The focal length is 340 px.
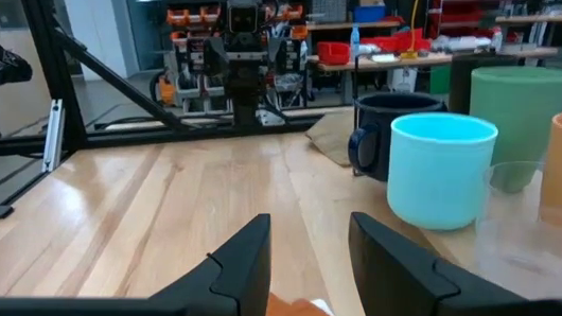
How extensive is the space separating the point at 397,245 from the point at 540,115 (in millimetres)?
335

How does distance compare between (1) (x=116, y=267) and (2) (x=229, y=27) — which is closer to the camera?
(1) (x=116, y=267)

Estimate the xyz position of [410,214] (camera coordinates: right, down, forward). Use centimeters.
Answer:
(11.8, 5.2, 31.1)

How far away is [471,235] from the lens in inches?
11.99

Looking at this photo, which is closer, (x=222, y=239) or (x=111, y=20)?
(x=222, y=239)

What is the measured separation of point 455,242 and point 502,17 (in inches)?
163.97

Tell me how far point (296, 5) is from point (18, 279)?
215.4 cm

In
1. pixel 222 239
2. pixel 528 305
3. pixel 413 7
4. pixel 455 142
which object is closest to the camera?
pixel 528 305

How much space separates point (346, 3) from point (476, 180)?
3.867 metres

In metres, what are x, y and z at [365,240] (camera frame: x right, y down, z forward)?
(0.022, 0.021, 0.087)

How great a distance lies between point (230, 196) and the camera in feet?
1.607

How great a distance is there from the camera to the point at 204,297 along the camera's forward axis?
5.6cm

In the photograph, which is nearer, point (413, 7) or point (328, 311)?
point (328, 311)

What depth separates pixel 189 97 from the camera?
7.286ft

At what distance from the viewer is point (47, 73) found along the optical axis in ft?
2.114

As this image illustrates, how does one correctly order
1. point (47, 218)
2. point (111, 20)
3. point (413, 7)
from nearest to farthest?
point (47, 218)
point (413, 7)
point (111, 20)

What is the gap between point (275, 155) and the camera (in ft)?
2.078

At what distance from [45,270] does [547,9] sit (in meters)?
4.326

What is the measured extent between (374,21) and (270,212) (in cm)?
384.1

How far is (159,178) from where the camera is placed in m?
0.560

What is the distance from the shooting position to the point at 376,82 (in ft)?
12.588

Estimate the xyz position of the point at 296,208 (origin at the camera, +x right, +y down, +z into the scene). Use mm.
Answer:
(20, 67, 453)

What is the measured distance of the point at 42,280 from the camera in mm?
338
